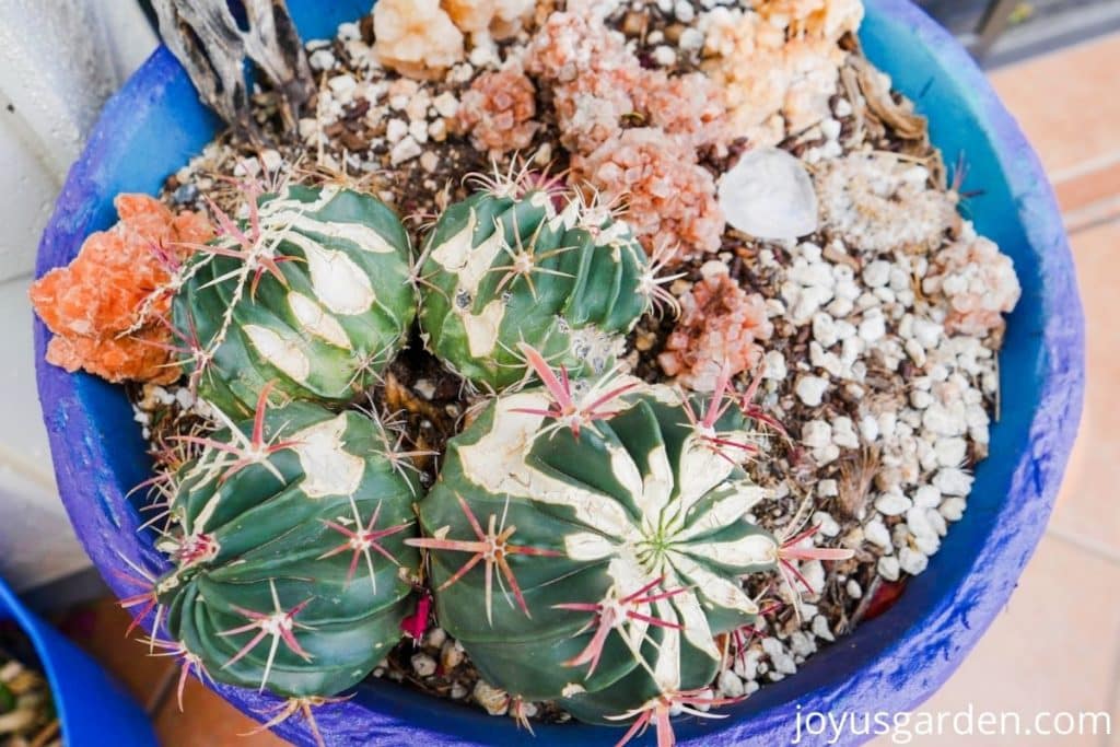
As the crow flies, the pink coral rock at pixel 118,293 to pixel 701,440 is 0.20 m.
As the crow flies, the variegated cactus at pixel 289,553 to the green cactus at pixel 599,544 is 0.08 m.
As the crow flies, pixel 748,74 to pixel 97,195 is 0.24 m.
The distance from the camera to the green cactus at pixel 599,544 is 0.35 m.
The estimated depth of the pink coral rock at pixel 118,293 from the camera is 0.43 m.
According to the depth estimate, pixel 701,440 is 0.37 m from the camera.
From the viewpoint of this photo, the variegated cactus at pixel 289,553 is 0.36 m away.
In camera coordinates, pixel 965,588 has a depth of 0.43 m.
